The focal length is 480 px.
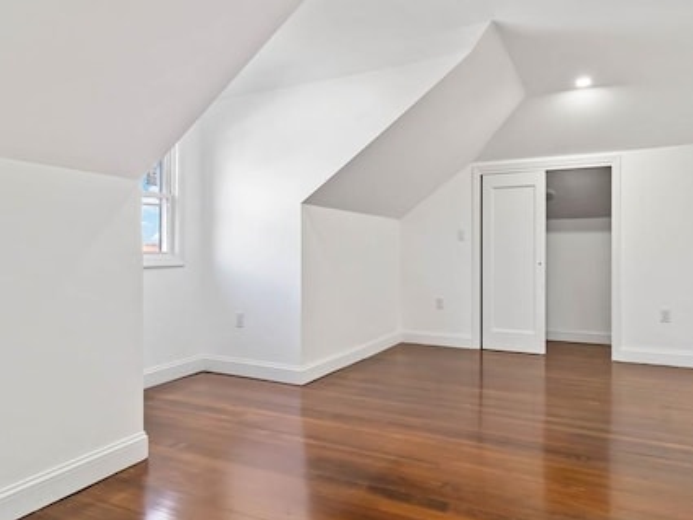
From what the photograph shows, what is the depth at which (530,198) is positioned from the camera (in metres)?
4.70

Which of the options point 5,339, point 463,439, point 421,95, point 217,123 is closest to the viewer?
point 5,339

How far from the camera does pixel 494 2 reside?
8.12 feet

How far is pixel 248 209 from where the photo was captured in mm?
3753

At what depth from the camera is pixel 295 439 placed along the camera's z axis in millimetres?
2496

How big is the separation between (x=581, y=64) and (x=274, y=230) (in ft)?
7.98

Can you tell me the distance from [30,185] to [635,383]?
3.92 metres

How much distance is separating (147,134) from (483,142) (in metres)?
3.31

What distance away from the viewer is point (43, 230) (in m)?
1.87

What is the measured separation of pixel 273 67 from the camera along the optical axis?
3.23 m

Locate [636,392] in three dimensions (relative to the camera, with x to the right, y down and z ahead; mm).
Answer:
(2027, 923, 3308)

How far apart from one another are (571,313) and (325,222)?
317 cm

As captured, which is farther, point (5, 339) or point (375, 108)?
point (375, 108)

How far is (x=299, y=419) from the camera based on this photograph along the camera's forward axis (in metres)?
2.79

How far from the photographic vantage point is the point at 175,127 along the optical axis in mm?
2138

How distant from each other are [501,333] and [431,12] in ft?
10.7

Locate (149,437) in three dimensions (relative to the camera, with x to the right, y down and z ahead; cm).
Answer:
(-104, 94, 253)

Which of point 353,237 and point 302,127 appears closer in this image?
point 302,127

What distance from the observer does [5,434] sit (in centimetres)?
173

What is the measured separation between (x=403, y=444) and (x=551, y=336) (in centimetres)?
362

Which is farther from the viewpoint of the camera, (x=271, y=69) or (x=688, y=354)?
(x=688, y=354)

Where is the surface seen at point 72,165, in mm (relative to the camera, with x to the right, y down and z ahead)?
(-1101, -379, 1957)

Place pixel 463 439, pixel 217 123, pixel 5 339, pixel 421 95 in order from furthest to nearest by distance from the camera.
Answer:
pixel 217 123, pixel 421 95, pixel 463 439, pixel 5 339
